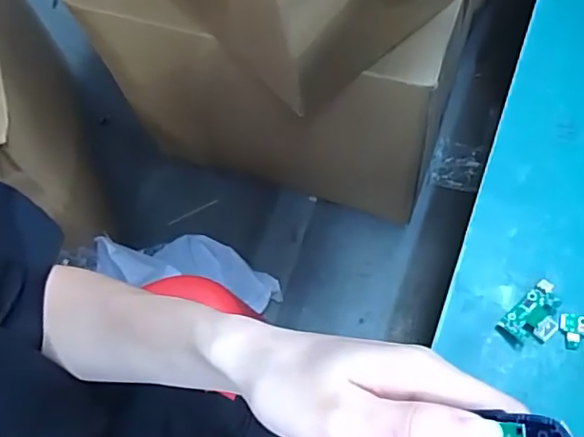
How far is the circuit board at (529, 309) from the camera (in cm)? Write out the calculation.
Edges: (504, 336), (554, 286)
True size ≈ 4.2 cm
Size in the image = sqrt((554 - 504)^2 + (336 - 286)^2) = 71 px
Focal length ≈ 570 px
Distance from the camera = focal length * true size / size in the image = 570 * 4.2 / 71 = 33.7 cm
